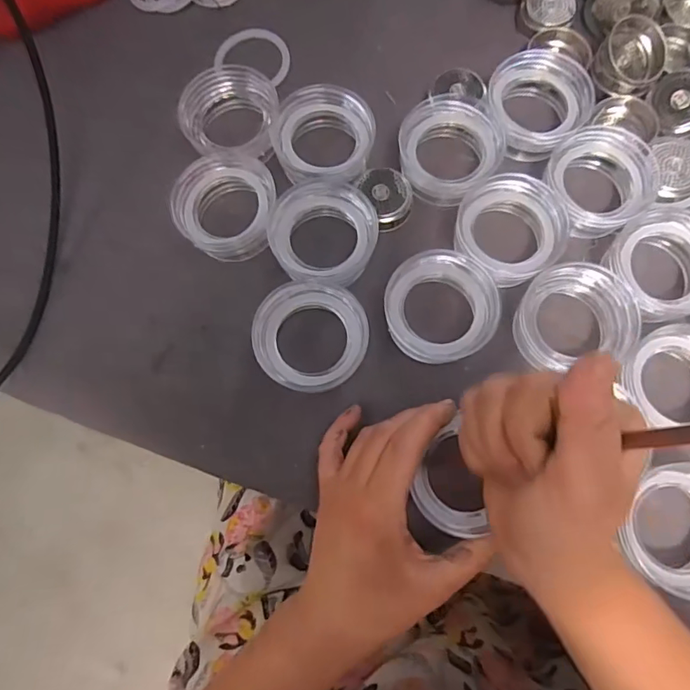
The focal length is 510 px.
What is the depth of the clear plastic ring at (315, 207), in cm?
33.5
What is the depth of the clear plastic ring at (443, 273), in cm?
32.4
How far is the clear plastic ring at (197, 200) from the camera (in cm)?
34.6
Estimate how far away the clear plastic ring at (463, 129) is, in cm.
35.4
